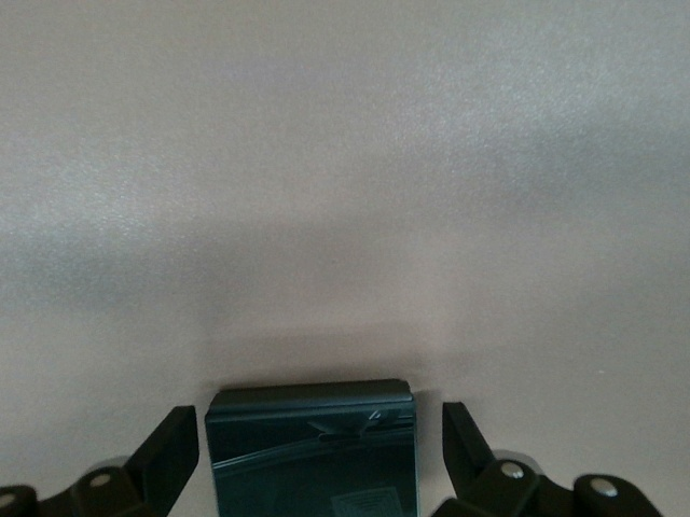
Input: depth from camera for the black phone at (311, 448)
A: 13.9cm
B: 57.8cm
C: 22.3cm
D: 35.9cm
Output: A: 13.9cm
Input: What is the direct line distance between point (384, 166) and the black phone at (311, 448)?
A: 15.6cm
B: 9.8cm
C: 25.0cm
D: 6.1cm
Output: B: 9.8cm
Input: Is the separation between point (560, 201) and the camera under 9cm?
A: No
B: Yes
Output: A: No
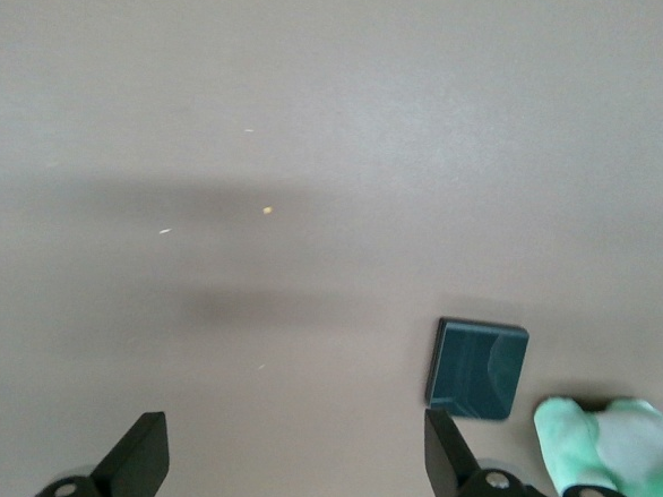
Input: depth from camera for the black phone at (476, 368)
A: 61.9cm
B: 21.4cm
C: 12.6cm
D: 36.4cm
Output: D: 36.4cm
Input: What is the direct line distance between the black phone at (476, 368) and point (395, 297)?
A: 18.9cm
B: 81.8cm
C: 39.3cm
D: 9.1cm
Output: D: 9.1cm
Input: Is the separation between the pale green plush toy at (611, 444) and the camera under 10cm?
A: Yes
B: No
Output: B: No
